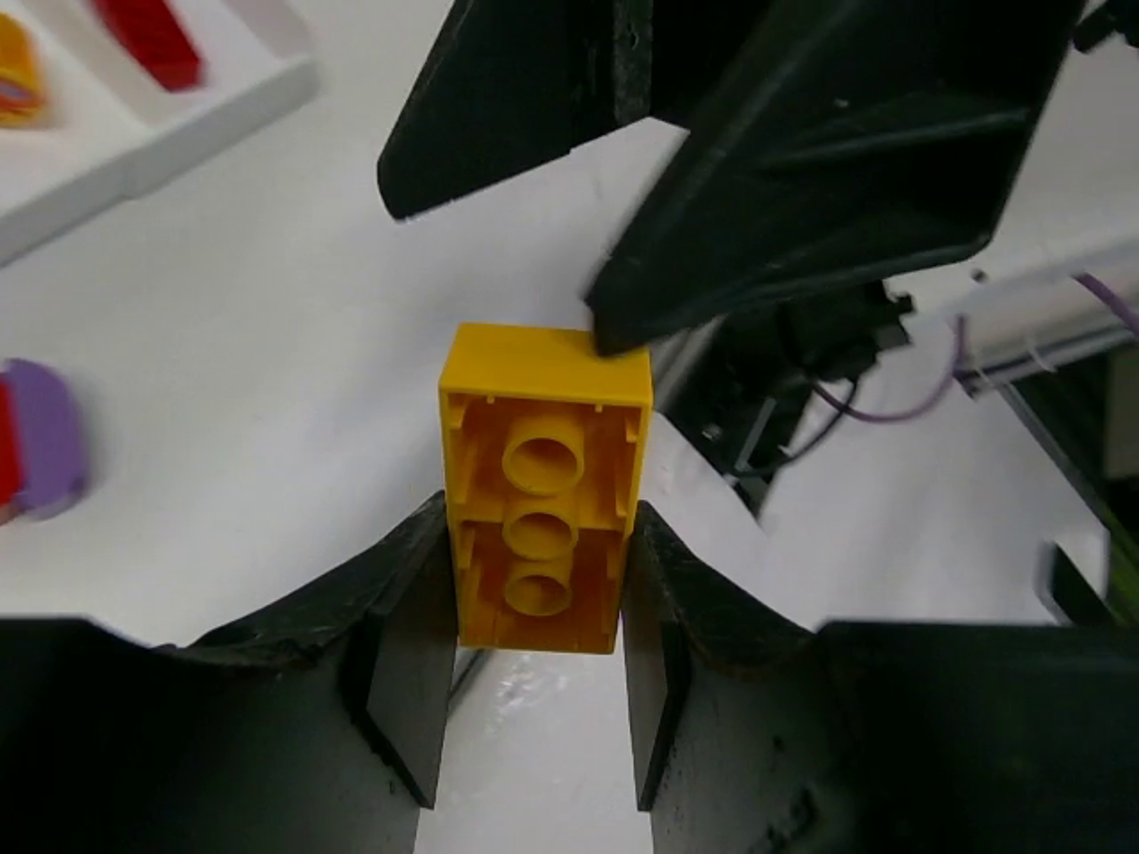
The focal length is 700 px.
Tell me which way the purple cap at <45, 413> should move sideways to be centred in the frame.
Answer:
right
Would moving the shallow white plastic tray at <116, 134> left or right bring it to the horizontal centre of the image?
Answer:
right
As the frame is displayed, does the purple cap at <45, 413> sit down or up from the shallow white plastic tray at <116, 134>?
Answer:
down
